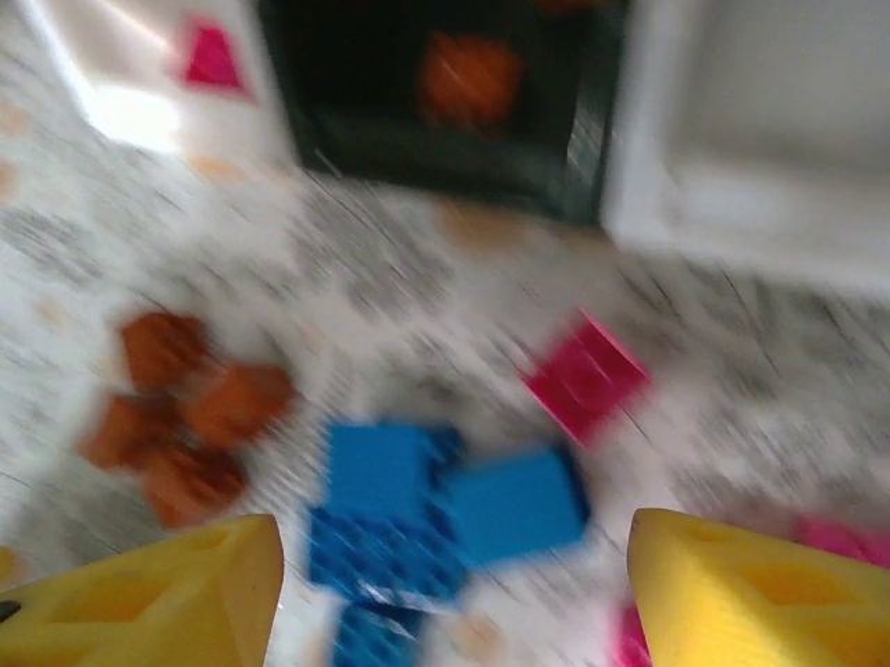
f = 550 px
For moving the pink lego located at [581, 382] to the black container located at [348, 56], state the direction in the image: up or down.
up
If the robot picked up the black container located at [348, 56], would it need to carry it left or right to reach the pink lego located at [581, 382]?
right
Does pushing the gripper 40 centimetres ahead make its fingertips undershoot the black container located at [348, 56]?
No.
Is 10 centimetres forward too short, in the sense that the gripper's fingertips would stop short of the pink lego located at [581, 382]?
No.
